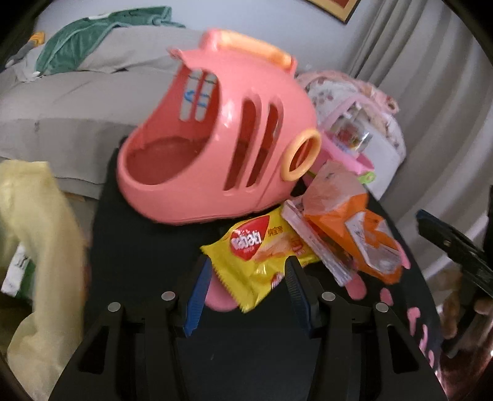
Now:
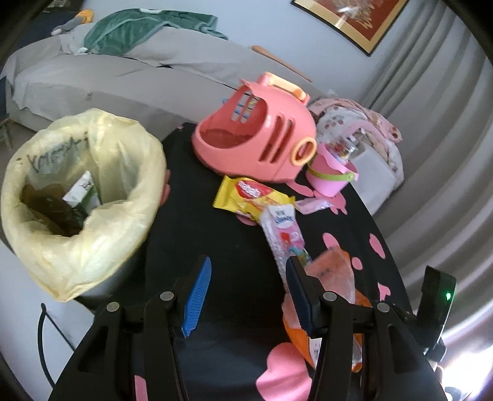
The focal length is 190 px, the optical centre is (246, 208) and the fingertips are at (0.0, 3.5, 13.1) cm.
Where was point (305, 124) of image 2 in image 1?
[299, 108]
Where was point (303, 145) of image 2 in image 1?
[302, 145]
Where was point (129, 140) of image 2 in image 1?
[31, 205]
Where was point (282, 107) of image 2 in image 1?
[252, 82]
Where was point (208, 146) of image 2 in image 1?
[138, 186]
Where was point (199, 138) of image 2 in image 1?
[124, 174]
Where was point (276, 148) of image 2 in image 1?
[255, 159]
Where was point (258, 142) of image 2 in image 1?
[216, 156]
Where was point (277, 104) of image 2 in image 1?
[242, 79]
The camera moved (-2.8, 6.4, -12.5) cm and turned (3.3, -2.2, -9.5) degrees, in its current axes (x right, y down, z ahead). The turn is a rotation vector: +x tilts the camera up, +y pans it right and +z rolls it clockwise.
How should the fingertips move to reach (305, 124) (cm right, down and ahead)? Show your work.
Match in image 1: (299, 108)
Lens distortion: large, but it has little effect on this depth
Without the rotation = (299, 108) rotated by (-3.3, 2.2, 9.5) degrees = (320, 131)
Disparity in x = 320 - 305 = 15 px
Pixels from centre = 320 - 246 = 74 px
Depth = (focal length * move right - pixels from centre * move ahead) / disparity = (190 * (-2.8) - 74 * (-12.5)) / 15 = (-532 - (-925)) / 15 = 393 / 15 = 26.2 cm
Right of the camera ≈ 9.0 cm
Down from the camera ≈ -12.9 cm
From the fingertips = (right, down, depth) - fingertips = (9.0, -12.9, 26.2) - (0.0, 3.5, 13.1) = (9.0, -16.4, 13.1) cm
Between the fingers? no
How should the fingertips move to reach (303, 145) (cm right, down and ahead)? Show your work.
Match in image 1: (302, 145)
Lens distortion: too large to triangulate
Depth by eye ≈ 29.3 cm
Right of the camera ≈ 9.4 cm
Down from the camera ≈ -10.5 cm
From the fingertips = (right, down, depth) - fingertips = (9.4, -10.5, 29.3) - (0.0, 3.5, 13.1) = (9.4, -14.0, 16.2) cm
Between the fingers? no
